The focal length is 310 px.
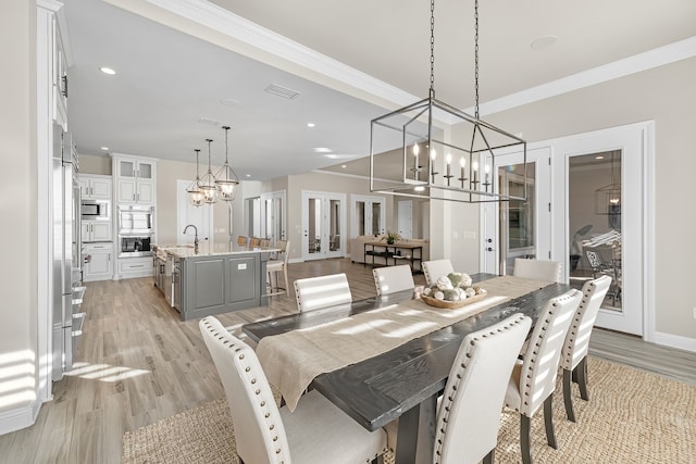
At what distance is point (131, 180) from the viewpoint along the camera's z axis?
7.07 meters

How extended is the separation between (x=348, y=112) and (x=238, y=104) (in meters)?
1.43

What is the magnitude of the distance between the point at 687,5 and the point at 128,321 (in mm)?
6470

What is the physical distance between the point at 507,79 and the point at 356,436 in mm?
4119

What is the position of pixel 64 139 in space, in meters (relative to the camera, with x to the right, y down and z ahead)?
(-2.18, -0.71, 2.42)

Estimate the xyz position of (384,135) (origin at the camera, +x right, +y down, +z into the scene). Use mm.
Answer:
(627, -1667, 5418)

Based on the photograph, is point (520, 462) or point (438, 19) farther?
point (438, 19)

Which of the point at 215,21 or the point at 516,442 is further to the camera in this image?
the point at 215,21

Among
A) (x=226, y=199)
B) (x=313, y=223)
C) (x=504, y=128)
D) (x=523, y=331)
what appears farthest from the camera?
(x=313, y=223)

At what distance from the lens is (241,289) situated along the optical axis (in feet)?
15.0

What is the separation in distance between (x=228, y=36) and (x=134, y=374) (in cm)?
298

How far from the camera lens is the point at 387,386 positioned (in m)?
1.15

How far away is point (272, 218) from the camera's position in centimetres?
1088

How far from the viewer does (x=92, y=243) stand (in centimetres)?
666

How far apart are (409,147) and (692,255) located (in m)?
4.46

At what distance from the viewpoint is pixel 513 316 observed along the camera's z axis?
1.29 meters

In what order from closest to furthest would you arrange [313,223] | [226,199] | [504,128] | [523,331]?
[523,331] → [504,128] → [226,199] → [313,223]

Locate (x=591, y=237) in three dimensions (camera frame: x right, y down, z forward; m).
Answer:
(2.86, 0.06, 3.70)

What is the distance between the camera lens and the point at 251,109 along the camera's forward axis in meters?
4.21

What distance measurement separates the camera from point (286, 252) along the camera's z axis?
18.6ft

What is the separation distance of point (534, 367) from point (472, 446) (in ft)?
1.86

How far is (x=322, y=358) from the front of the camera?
1350mm
